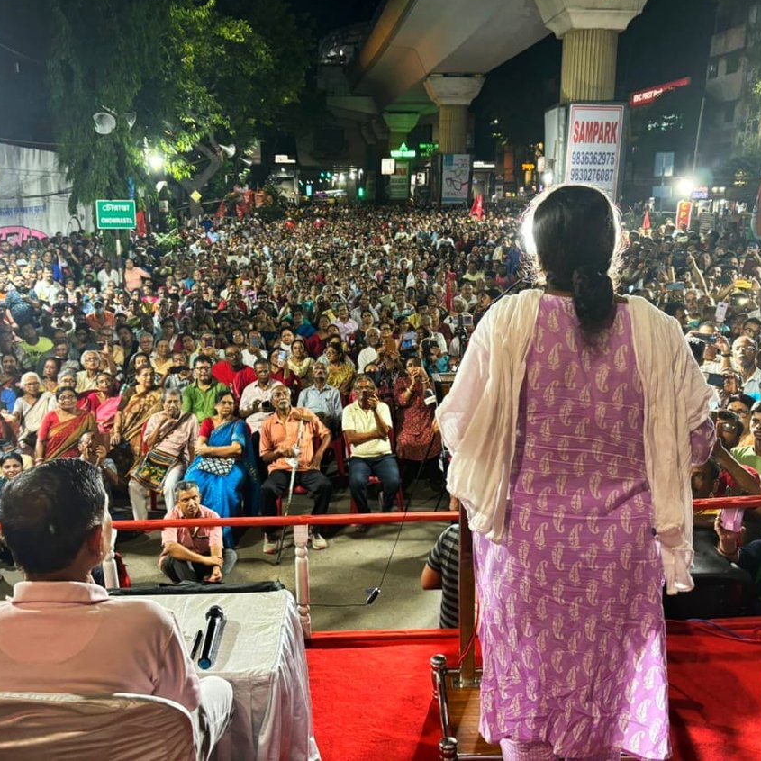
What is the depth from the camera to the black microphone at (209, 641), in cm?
237.9
